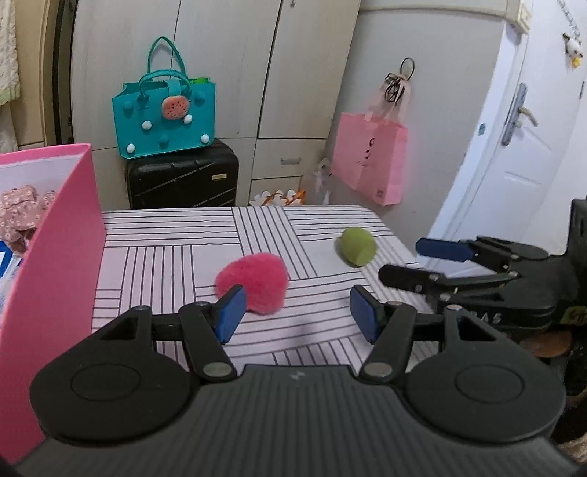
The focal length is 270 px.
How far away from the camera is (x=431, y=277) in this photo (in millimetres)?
167

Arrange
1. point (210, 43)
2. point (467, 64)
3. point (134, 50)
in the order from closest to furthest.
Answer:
point (467, 64), point (134, 50), point (210, 43)

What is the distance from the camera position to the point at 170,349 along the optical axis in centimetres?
18.2

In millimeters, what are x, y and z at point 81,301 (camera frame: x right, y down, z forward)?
(-166, 58, 159)

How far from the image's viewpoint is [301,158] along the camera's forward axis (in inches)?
47.31

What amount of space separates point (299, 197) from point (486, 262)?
983 millimetres

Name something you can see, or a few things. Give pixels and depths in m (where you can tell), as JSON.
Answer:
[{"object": "striped table cover", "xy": [165, 235], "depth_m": 0.283}, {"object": "open pink box", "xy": [55, 239]}, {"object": "fluffy pink heart", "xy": [253, 283], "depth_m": 0.216}, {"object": "green soft ball", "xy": [358, 246], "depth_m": 0.296}]

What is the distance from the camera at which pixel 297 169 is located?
1.231 metres

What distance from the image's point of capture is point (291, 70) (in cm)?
92.1

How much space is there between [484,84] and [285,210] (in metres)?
0.643

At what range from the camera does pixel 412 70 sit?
0.741 m

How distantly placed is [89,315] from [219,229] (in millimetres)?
178

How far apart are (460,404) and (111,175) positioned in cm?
105.7

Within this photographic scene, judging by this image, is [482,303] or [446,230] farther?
[446,230]

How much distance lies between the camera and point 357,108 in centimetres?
102.0

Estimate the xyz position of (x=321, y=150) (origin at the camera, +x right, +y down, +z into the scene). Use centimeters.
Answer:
(11.9, -35.1, 122.5)

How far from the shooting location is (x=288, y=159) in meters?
1.174

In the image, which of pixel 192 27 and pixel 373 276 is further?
pixel 192 27
